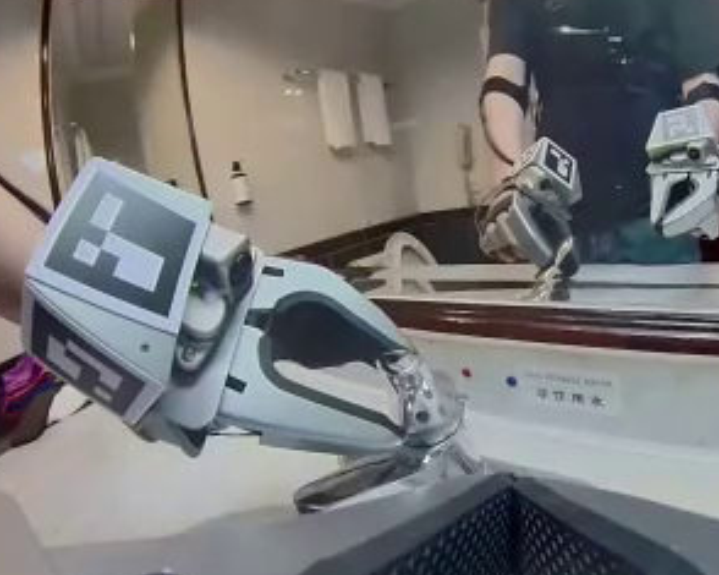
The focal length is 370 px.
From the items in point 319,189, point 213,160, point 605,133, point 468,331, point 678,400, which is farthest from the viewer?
point 319,189

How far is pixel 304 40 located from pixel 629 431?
193.1 cm

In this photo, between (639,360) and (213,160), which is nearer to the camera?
(639,360)

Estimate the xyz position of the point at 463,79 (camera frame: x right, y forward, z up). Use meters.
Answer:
(0.452, 1.681, 1.055)

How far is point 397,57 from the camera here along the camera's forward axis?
6.194 ft

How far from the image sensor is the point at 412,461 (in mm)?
248

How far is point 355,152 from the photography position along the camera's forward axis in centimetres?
181.7

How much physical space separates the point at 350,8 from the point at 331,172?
0.89 m

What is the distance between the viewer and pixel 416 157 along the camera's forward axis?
2.00m

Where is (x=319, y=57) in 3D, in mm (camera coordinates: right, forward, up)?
(-254, 1664, 1057)

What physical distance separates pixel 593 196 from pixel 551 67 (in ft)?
1.01

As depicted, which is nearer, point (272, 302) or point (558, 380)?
point (272, 302)

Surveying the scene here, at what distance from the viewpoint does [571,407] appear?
0.916 ft

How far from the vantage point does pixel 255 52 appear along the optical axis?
4.927ft

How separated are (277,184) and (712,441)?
5.410 feet

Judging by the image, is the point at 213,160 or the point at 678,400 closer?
the point at 678,400

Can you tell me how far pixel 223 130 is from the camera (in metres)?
1.47

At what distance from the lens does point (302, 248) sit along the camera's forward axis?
5.631 feet

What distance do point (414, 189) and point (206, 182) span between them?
1092 mm

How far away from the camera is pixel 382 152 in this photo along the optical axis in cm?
190.9

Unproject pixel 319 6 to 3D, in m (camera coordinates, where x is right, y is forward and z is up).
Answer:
(-0.296, 1.631, 1.329)

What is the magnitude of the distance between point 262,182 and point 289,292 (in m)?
1.46

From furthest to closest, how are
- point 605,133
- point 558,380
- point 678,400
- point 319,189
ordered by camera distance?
point 319,189, point 605,133, point 558,380, point 678,400
